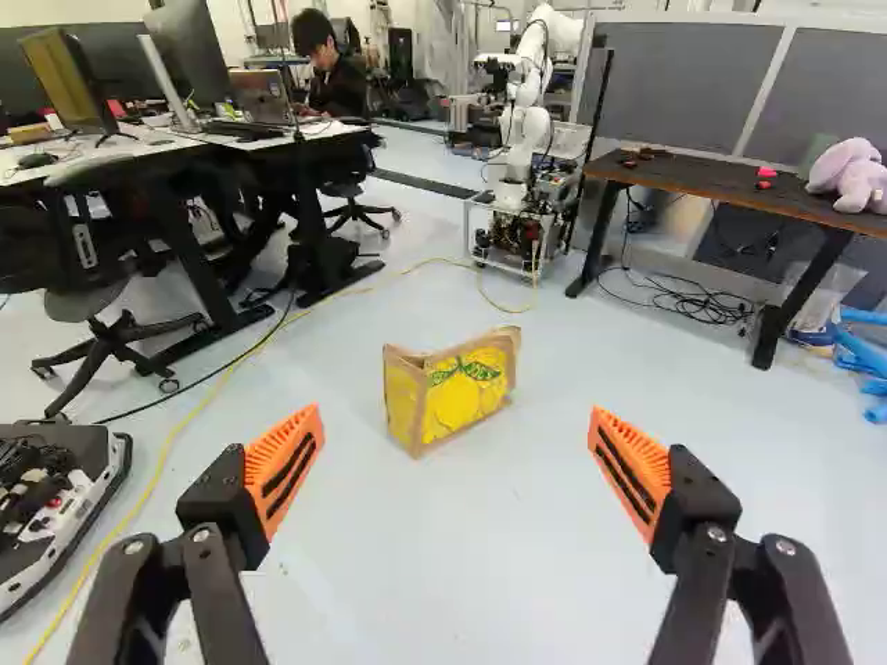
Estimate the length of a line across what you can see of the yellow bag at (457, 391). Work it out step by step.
Physical size: about 45.7 cm
Endpoints: (384, 403), (514, 382)
Size in pixels = sqrt((514 - 384)^2 + (403 - 382)^2) = 132 px
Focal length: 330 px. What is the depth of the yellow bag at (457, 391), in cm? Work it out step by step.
Distance from the camera = focal length * physical size / size in pixels = 330 * 45.7 / 132 = 114.3 cm
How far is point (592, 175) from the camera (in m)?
1.426
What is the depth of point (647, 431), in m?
1.167
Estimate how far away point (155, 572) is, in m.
0.100
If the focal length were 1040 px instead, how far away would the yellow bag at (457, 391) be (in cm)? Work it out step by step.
Distance from the camera = focal length * physical size / size in pixels = 1040 * 45.7 / 132 = 360.1 cm
